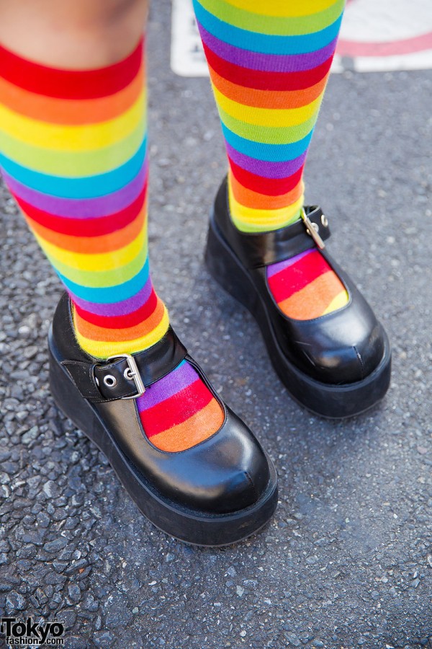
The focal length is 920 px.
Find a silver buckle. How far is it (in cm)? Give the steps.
Location: (131, 374)
Edges: (122, 354), (140, 396)
Apparent span = √((140 - 122)² + (396 - 354)²) = 46 px
Real span ≈ 3.6 cm
Depth = focal length · real span / apparent span = 920 · 3.6 / 46 = 72.0 cm
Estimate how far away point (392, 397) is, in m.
0.860
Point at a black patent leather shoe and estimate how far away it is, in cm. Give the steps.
Location: (150, 473)
Edges: (50, 334), (255, 529)
Apparent span = √((255 - 50)² + (529 - 334)²) = 283 px
Real span ≈ 22.7 cm
Depth = focal length · real span / apparent span = 920 · 22.7 / 283 = 73.8 cm
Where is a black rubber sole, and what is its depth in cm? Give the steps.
Location: (145, 491)
Edges: (50, 387), (243, 539)
Apparent span = √((243 - 50)² + (539 - 387)²) = 246 px
Real span ≈ 19.9 cm
Depth = focal length · real span / apparent span = 920 · 19.9 / 246 = 74.4 cm
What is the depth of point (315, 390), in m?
0.817
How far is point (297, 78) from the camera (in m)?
0.715
